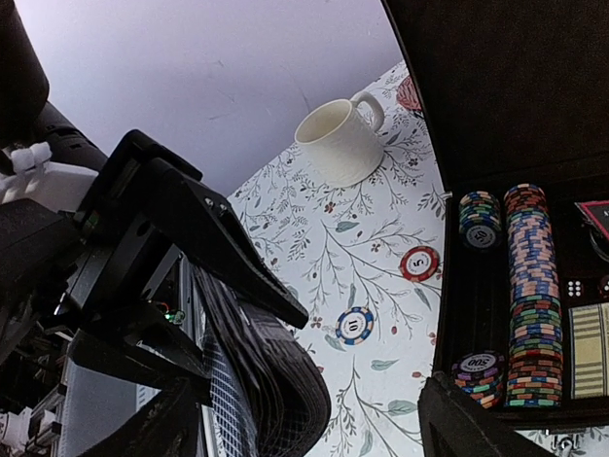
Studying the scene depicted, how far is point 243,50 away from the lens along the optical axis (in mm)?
561

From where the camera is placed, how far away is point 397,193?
0.386 metres

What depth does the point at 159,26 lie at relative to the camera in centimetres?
48.8

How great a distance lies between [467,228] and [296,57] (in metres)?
0.498

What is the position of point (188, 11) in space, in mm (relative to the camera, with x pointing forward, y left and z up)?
(487, 211, 393)

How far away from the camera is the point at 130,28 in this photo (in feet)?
1.550

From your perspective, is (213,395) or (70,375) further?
(70,375)

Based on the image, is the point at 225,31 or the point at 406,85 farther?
the point at 225,31

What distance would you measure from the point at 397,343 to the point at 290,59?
54.9 cm

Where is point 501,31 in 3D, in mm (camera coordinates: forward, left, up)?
(221, -174, 173)

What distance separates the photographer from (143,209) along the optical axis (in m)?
0.111

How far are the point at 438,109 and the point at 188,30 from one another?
48.0 centimetres

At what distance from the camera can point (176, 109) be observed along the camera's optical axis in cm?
59.1

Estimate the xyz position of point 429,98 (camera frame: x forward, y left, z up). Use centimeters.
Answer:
(27.9, -11.7, 12.1)

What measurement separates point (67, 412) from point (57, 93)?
0.713 metres

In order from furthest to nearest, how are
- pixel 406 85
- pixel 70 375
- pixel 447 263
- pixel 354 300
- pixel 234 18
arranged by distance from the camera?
pixel 70 375
pixel 234 18
pixel 406 85
pixel 354 300
pixel 447 263

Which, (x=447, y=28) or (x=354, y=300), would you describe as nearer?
(x=447, y=28)

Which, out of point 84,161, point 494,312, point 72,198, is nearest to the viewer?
point 72,198

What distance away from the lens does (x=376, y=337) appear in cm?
29.2

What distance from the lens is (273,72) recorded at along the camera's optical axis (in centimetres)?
60.2

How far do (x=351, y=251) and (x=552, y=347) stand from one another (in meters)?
0.244

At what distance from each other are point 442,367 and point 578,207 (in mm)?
174

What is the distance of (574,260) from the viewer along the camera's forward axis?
20.5 centimetres
